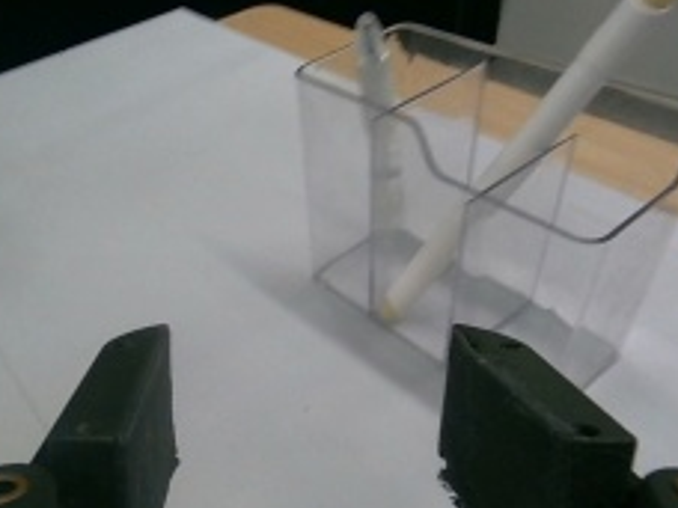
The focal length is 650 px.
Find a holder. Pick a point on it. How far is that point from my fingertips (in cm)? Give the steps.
Where the fingertips would meet: at (302, 378), depth ≈ 11.2 cm
Holder: at (548, 274), depth ≈ 19.4 cm
Forward = object depth − fingertip depth = 19.4 − 11.2 = 8.2 cm
Right of the fingertips ≈ 8.0 cm
Down from the fingertips ≈ -2.6 cm
Total distance = √(forward² + right² + down²) = √(8.2² + 8.0² + (-2.6)²) = 11.7 cm
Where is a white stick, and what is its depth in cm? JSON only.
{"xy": [631, 22], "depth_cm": 19.2}
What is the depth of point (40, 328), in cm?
31.0
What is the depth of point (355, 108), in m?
0.22
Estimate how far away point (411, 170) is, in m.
0.22
